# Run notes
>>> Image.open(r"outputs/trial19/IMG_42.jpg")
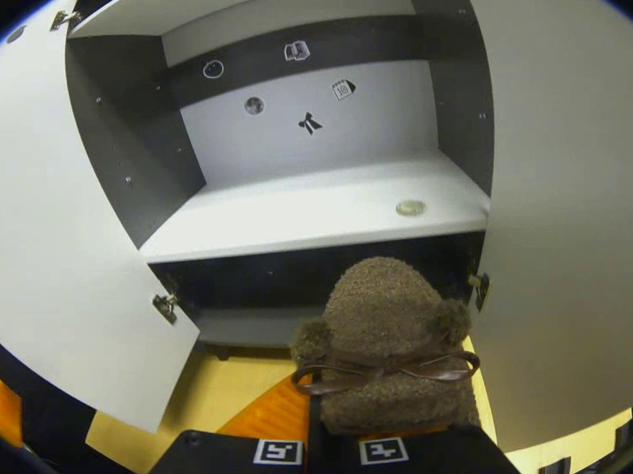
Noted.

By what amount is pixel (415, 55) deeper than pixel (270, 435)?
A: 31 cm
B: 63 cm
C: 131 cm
A: 31 cm
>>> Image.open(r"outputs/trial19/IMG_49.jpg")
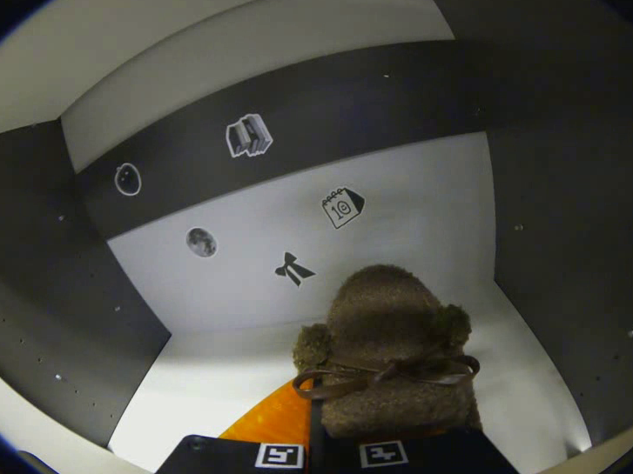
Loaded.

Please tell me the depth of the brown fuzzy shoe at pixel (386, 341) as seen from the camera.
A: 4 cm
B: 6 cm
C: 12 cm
C: 12 cm
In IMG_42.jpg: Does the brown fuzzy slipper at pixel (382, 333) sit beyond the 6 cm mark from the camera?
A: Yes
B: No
A: Yes
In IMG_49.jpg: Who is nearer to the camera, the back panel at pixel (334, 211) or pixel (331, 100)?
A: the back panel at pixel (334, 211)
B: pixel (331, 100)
B: pixel (331, 100)
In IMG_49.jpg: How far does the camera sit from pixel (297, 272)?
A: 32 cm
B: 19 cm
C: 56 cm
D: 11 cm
A: 32 cm
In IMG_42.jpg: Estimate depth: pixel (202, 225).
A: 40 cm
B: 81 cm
A: 40 cm
